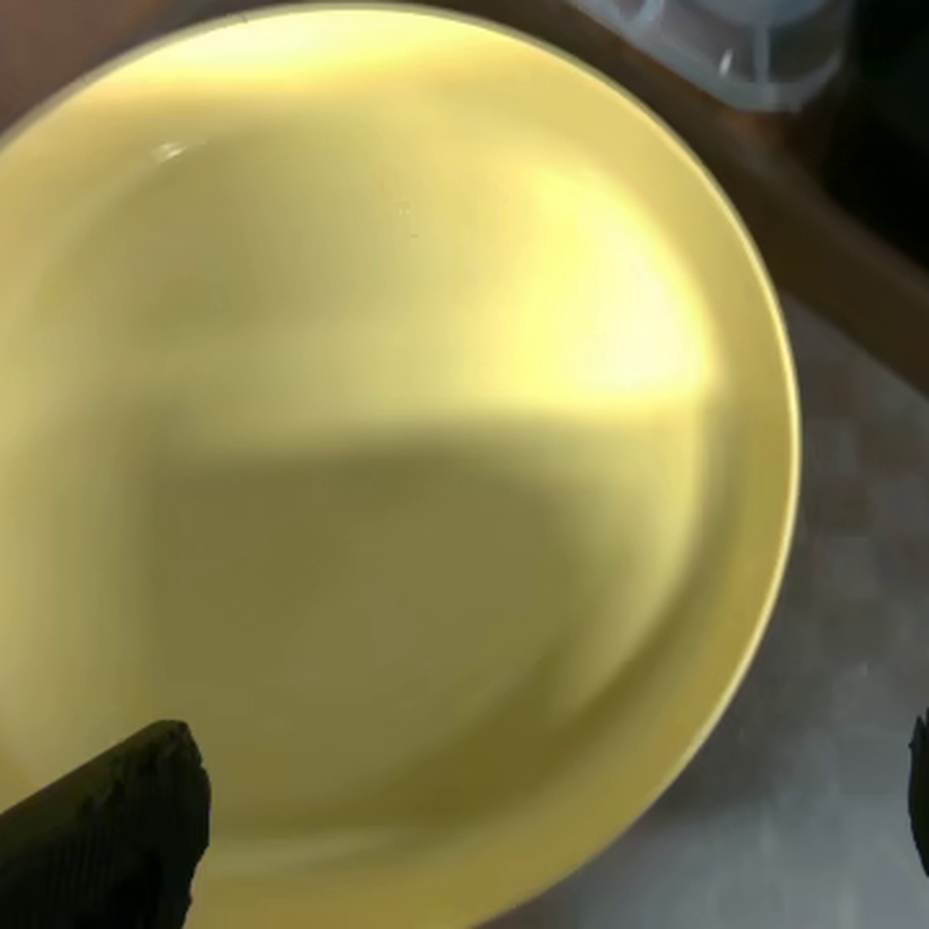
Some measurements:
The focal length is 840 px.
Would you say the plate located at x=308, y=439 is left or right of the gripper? Left.
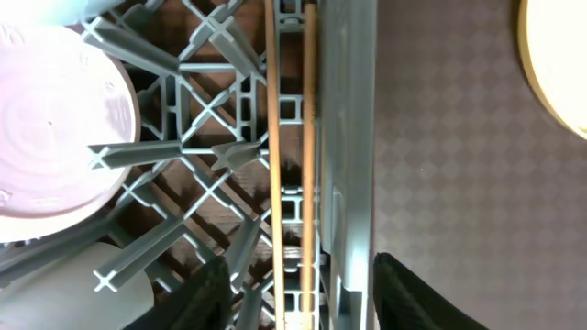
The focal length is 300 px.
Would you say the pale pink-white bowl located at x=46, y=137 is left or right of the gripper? Left.
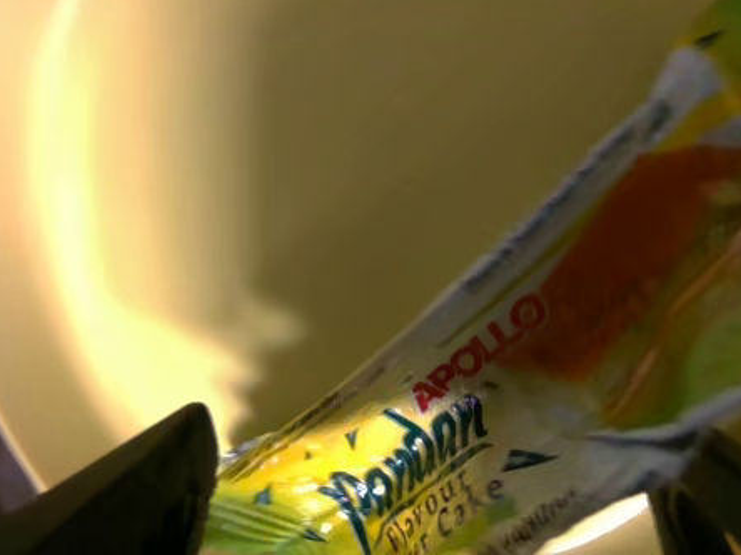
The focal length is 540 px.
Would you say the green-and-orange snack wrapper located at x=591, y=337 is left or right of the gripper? Right.
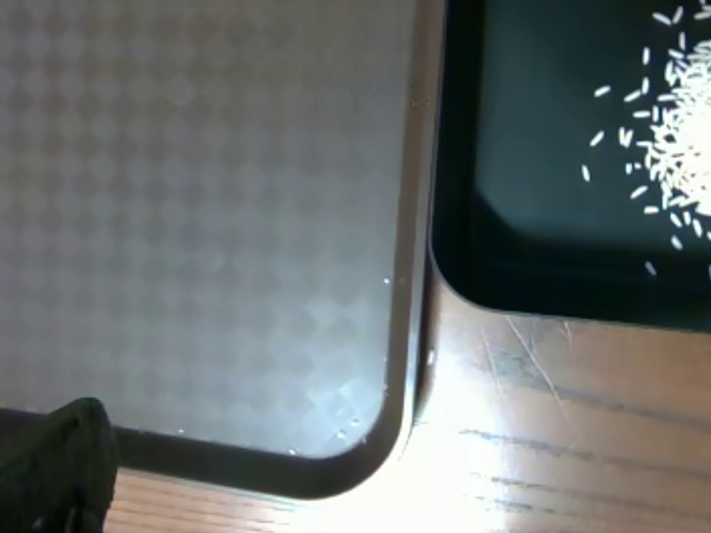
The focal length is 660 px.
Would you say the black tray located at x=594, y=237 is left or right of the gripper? Right.
